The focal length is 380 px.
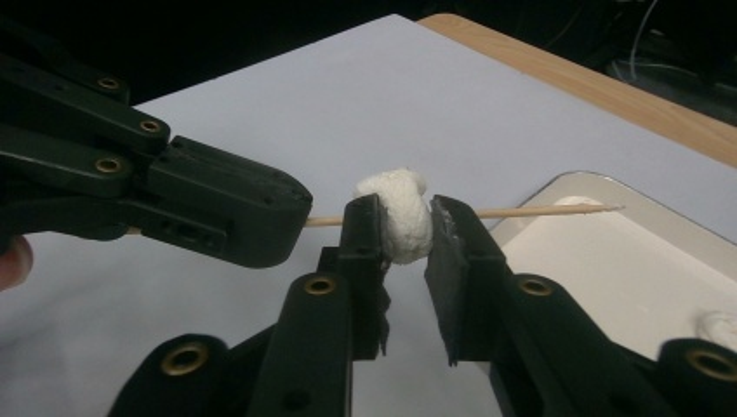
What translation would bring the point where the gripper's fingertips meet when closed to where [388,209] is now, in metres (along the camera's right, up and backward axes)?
(-0.004, 0.006, 0.016)

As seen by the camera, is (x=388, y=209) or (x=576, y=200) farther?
(x=576, y=200)

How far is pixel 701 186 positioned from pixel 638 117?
11.9cm

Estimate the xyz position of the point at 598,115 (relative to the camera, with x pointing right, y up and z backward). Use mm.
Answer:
(205, 82, -333)

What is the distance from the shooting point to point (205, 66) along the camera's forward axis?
506mm

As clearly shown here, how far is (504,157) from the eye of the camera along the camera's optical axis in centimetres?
29.9

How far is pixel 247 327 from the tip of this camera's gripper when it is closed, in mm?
138

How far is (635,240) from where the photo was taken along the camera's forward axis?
0.239m

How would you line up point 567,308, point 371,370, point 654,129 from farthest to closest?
point 654,129, point 371,370, point 567,308

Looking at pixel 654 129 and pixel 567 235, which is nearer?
pixel 567 235

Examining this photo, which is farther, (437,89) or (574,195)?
(437,89)

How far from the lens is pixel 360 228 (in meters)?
0.082

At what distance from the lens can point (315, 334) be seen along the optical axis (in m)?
0.057

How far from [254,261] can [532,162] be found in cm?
25.1

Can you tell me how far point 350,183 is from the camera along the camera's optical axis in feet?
0.931

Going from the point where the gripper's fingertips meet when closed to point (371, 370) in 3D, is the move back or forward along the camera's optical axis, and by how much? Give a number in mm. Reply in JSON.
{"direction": "forward", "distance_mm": 80}

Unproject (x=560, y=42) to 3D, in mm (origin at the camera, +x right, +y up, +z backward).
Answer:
(667, 574, -1300)

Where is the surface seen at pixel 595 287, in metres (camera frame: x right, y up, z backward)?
(0.132, -0.046, -0.218)

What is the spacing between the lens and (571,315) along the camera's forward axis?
6.1 cm

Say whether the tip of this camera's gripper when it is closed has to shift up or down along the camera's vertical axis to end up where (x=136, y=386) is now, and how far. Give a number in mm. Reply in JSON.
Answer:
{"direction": "down", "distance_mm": 18}

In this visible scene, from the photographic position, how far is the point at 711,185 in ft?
0.894

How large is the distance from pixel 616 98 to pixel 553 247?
0.804 ft

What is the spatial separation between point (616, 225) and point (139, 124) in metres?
0.271

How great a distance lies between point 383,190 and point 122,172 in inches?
2.50

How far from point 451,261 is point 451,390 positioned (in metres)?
0.134

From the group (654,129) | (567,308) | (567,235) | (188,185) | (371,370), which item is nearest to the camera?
(567,308)

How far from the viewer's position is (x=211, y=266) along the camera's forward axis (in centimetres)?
23.8
